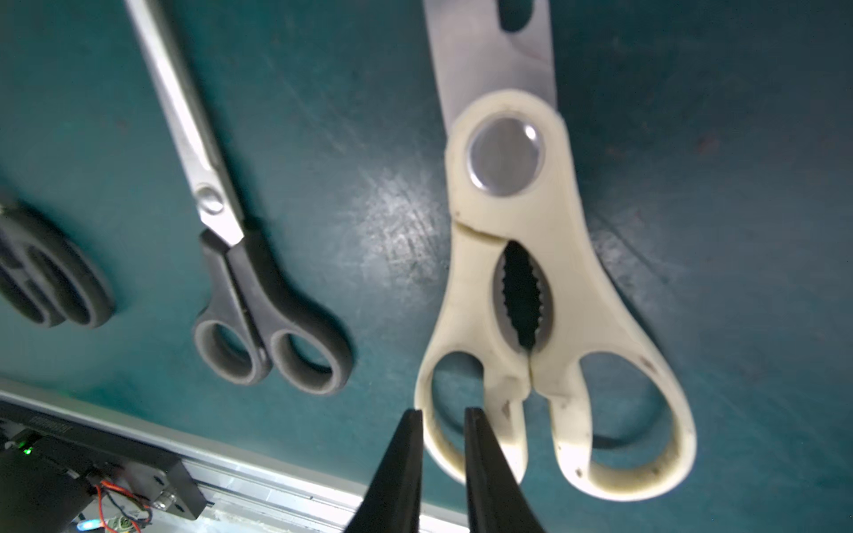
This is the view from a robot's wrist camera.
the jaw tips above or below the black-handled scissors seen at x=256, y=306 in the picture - below
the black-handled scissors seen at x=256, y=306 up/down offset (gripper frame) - up 3 cm
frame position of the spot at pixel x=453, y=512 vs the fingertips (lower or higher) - lower
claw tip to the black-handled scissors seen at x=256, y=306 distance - 7 cm
